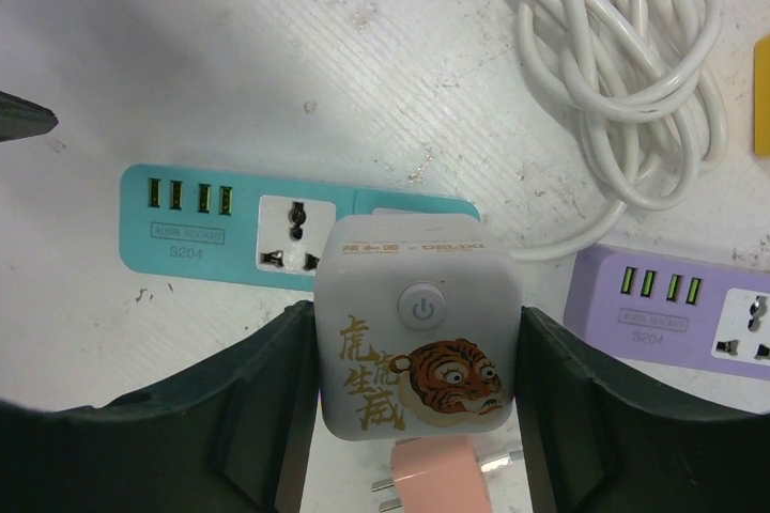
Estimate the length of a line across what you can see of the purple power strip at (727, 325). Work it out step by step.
True size ≈ 5.0 cm
Edges: (720, 371), (736, 268)
Size in the image = √((736 - 720)² + (371 - 268)²) = 104 px
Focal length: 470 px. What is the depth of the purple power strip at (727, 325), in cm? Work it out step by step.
Depth = focal length · true size / size in the image = 470 · 5.0 / 104 = 22.6 cm
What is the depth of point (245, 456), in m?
0.082
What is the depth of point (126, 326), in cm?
24.1
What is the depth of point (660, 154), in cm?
22.7
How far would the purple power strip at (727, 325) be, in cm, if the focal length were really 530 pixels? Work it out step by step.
Depth = focal length · true size / size in the image = 530 · 5.0 / 104 = 25.5 cm
